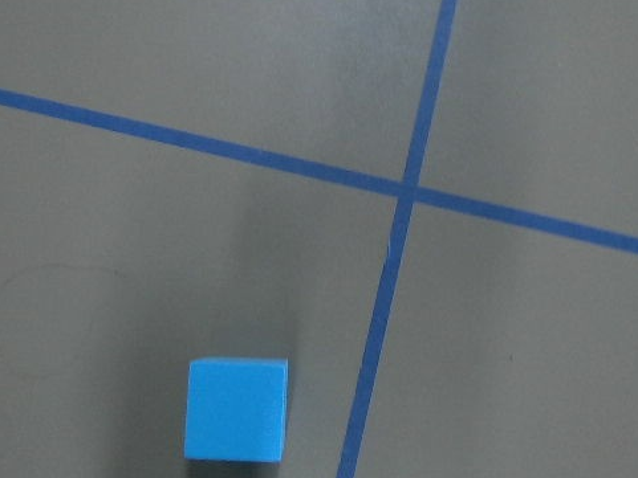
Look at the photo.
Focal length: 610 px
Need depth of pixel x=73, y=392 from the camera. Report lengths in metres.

About 0.366 m.

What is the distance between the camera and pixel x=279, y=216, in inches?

About 15.0 in.

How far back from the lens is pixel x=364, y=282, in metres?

About 0.376 m.

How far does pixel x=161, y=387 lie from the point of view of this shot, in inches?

About 14.5 in.

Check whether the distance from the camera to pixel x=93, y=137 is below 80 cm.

Yes.

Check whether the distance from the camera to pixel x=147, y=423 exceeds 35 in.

No.

